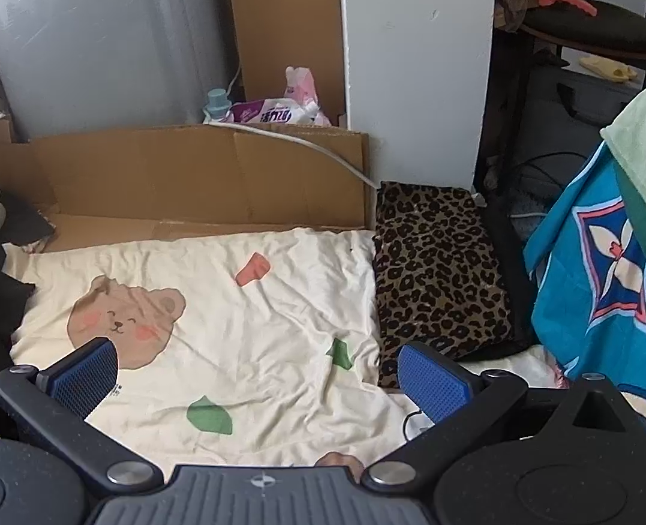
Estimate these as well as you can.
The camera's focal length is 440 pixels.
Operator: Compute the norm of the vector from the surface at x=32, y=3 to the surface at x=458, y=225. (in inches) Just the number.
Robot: 36.3
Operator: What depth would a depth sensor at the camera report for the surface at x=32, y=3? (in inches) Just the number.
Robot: 25.2
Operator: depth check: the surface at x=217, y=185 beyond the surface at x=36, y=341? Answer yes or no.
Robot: Yes.
